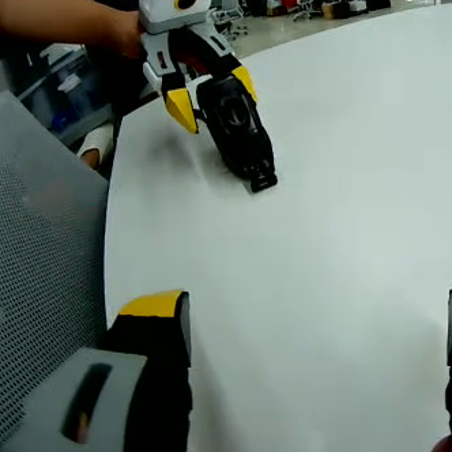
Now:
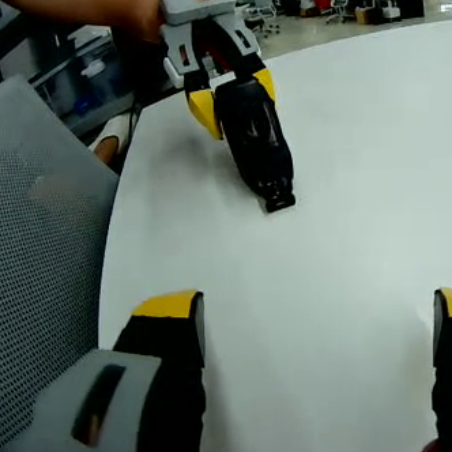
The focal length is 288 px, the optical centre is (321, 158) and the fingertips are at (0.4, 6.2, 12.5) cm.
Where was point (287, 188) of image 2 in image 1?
[269, 169]
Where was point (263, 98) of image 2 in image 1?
[241, 91]
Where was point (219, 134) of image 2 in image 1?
[196, 129]
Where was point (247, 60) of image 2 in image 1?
[223, 60]
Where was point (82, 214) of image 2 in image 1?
[78, 219]
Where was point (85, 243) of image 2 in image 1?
[83, 245]
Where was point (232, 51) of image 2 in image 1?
[208, 53]
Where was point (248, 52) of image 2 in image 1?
[224, 53]
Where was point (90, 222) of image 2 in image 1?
[87, 226]
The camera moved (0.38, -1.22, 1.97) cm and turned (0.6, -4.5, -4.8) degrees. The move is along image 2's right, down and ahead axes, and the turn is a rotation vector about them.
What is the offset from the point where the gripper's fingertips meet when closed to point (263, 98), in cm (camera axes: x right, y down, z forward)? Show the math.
Match in image 1: (241, 91)
Lens distortion: too large to triangulate
Depth by eye ≈ 21.9 cm
Right of the camera ≈ -4.6 cm
Down from the camera ≈ -4.7 cm
Offset = (right, down, depth) − fingertips = (-4.6, -4.7, 21.9) − (0.4, 6.2, 12.5) = (-5.0, -10.9, 9.4) cm
Is that point where the fingertips would close? no
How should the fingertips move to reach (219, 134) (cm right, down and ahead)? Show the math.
Match in image 1: (196, 129)
Lens distortion: too large to triangulate
Depth by eye ≈ 24.7 cm
Right of the camera ≈ -9.2 cm
Down from the camera ≈ -2.2 cm
Offset = (right, down, depth) − fingertips = (-9.2, -2.2, 24.7) − (0.4, 6.2, 12.5) = (-9.6, -8.4, 12.2) cm
Is that point where the fingertips would close? no
